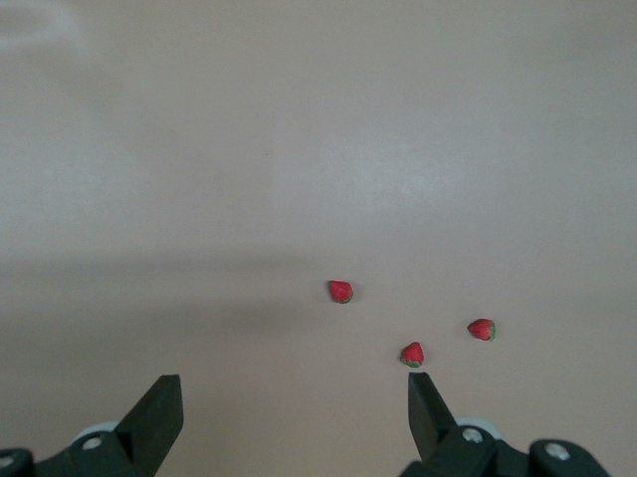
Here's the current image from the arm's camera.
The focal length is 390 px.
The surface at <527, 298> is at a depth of 59 centimetres.
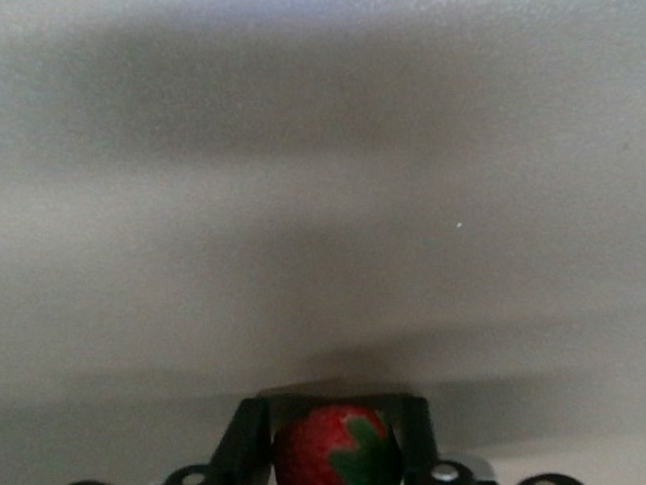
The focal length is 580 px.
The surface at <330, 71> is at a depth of 12 centimetres.
